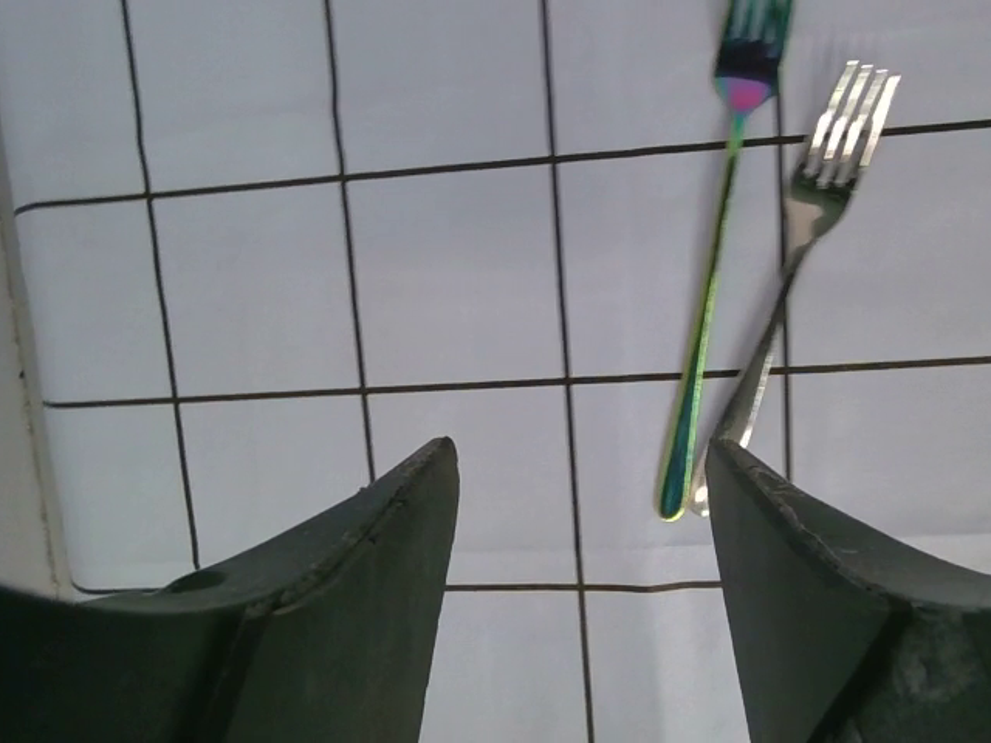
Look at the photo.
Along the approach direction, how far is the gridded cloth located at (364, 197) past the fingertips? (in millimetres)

Only counting the approach direction, the gridded cloth located at (364, 197) is forward of the fingertip plane by 134 mm.

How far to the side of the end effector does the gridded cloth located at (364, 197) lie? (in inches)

The horizontal offset in the image from the tool tip to the gridded cloth located at (364, 197) is 3 in to the left.

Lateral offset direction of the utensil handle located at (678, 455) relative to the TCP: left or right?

Measured against the claw, the utensil handle located at (678, 455) lies right.

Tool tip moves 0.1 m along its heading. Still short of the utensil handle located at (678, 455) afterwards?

no

